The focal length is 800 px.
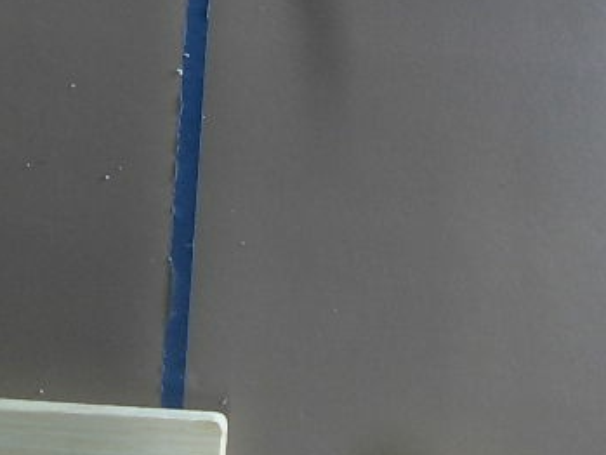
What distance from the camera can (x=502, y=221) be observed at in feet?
1.170

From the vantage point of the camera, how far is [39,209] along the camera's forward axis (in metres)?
0.362

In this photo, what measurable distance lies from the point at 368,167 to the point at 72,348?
15.0cm

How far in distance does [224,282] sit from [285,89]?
0.090 m

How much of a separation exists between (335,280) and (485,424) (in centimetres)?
9.2

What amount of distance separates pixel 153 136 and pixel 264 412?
0.428 feet

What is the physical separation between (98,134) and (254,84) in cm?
7.1

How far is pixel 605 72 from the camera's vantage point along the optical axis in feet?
1.165

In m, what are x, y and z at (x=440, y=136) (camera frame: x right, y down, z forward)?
(0.062, -0.041, 0.357)

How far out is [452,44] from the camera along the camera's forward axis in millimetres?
357

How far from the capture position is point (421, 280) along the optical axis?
1.173ft

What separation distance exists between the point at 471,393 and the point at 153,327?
0.468 feet

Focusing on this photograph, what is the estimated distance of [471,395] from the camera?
357mm

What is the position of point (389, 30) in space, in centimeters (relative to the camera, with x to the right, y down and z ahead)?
(3.9, -8.9, 35.8)

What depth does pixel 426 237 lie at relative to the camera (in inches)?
14.07

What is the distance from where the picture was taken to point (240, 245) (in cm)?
36.0

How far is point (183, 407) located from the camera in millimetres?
360

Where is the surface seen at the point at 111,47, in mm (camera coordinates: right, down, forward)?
(-84, -80, 361)
